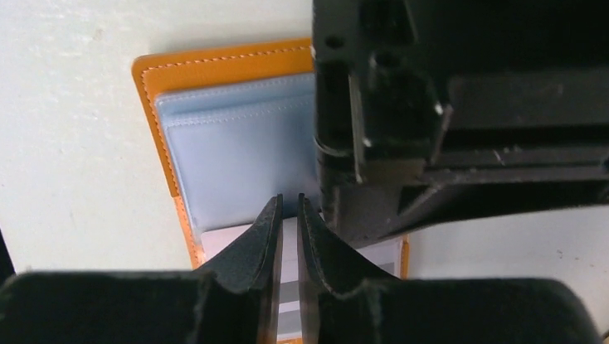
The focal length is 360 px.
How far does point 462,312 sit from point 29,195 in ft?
0.534

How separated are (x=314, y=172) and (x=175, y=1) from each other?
7.9 cm

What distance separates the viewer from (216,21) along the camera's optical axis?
0.118 metres

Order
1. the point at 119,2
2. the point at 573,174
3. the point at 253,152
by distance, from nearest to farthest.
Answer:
the point at 573,174 < the point at 119,2 < the point at 253,152

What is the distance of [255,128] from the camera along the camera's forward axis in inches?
5.23

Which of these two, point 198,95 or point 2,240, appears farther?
point 2,240

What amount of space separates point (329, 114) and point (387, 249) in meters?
0.113

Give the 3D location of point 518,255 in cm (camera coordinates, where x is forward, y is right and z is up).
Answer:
(20.9, 12.3, -4.8)

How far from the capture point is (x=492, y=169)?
0.209 feet

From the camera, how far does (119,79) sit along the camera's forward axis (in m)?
0.122

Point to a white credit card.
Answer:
[221, 242]

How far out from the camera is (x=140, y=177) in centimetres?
14.3

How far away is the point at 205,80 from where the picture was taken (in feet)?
0.406

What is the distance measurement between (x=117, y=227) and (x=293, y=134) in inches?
3.45

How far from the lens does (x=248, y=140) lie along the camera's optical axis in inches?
5.31

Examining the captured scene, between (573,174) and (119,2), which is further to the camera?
(119,2)

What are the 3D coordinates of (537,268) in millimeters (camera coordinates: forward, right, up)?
(218, 139, -57)

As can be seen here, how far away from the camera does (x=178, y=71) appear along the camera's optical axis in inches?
4.74
